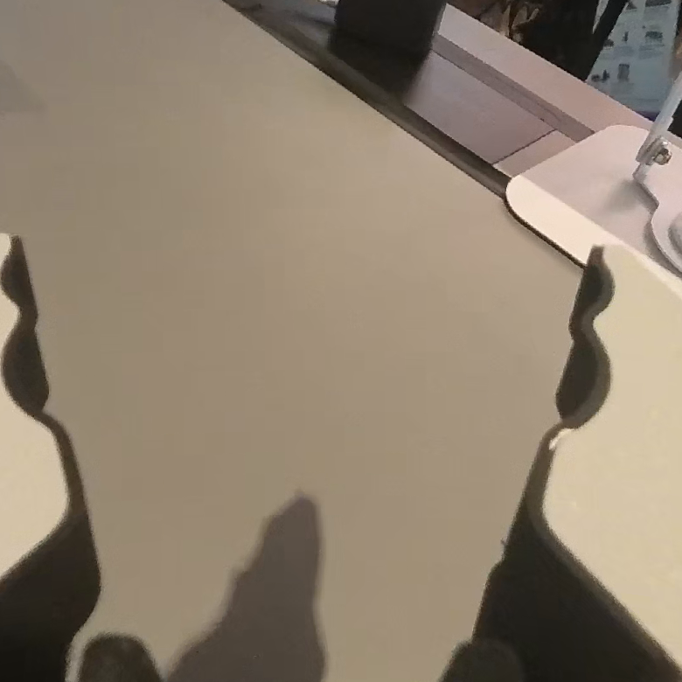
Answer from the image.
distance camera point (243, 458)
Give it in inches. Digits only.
11.3
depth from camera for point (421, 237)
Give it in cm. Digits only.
39.2
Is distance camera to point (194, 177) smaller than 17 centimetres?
Nope
